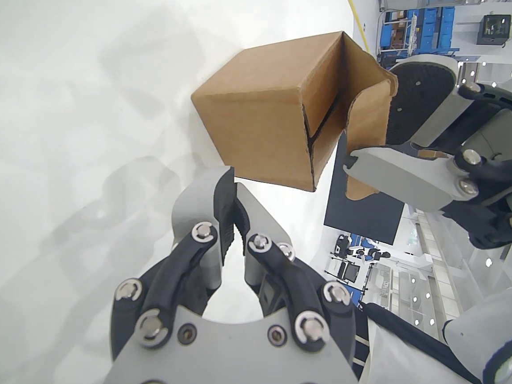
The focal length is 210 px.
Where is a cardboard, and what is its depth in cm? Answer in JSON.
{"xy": [275, 111], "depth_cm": 12.1}
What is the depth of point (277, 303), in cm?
7.5
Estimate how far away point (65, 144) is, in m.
0.094
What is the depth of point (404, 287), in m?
5.384
